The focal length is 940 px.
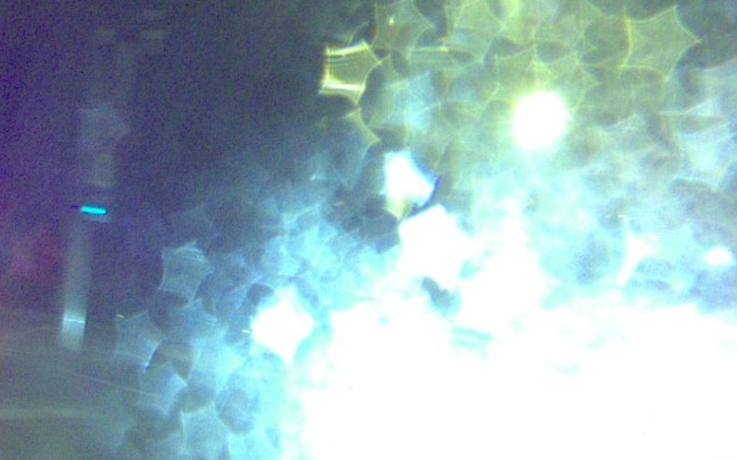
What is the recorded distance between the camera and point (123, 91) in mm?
16217

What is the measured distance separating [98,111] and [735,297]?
77821 mm

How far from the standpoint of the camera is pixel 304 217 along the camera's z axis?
6739 cm

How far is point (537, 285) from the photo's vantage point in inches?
2676

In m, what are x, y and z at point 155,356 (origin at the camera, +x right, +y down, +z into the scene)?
(-3.99, 2.29, 17.22)

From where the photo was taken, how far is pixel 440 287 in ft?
246

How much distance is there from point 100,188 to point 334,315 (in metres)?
52.1

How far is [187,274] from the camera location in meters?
63.5

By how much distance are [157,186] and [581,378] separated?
50258 millimetres

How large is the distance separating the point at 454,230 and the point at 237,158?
18270 mm

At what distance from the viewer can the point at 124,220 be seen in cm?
6084

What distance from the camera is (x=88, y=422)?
859 centimetres

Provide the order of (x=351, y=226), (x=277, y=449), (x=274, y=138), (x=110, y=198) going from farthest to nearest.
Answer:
(x=274, y=138) > (x=351, y=226) > (x=110, y=198) > (x=277, y=449)

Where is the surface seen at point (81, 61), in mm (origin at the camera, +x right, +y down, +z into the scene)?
(-5441, -3120, 17336)

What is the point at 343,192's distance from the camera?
66.8m

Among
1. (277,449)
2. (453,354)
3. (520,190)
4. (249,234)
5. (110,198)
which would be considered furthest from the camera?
(249,234)

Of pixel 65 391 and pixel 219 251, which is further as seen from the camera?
pixel 219 251

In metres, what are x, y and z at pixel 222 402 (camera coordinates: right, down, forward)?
(-1.94, 2.22, 12.36)

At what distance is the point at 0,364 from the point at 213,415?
10.6 ft

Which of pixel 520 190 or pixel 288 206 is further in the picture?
pixel 288 206

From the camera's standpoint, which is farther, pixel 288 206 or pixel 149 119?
pixel 149 119

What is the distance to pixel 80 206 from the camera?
52.0 ft

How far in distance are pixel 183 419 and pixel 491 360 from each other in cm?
1193
